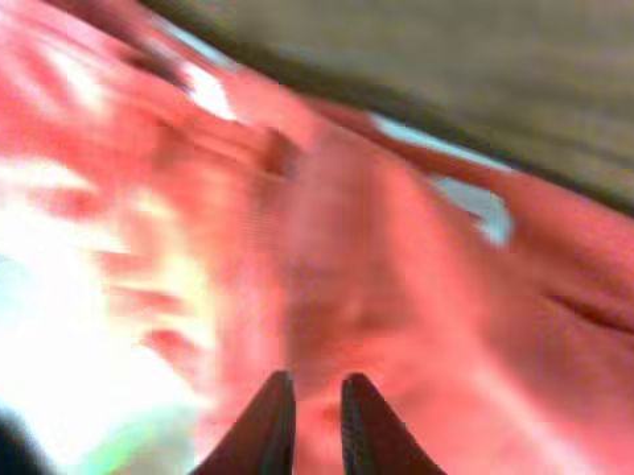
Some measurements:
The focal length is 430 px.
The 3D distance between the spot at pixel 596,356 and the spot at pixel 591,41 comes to 80mm.
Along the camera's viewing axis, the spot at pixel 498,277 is 118mm out.
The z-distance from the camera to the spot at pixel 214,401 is 178mm.
